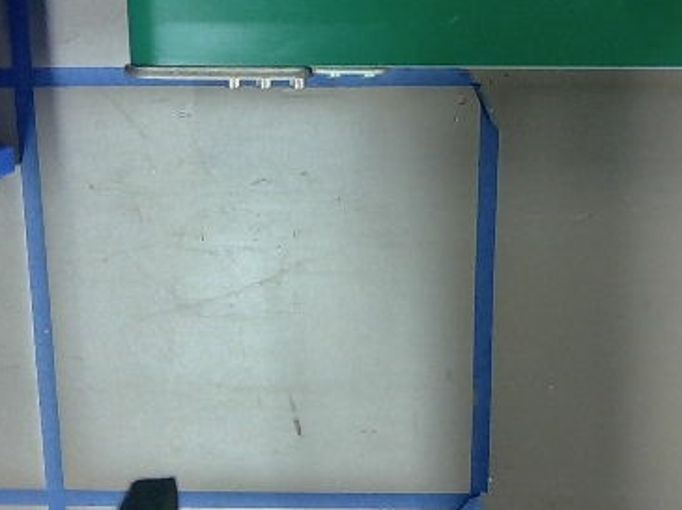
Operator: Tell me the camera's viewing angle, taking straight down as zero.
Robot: approximately 17°
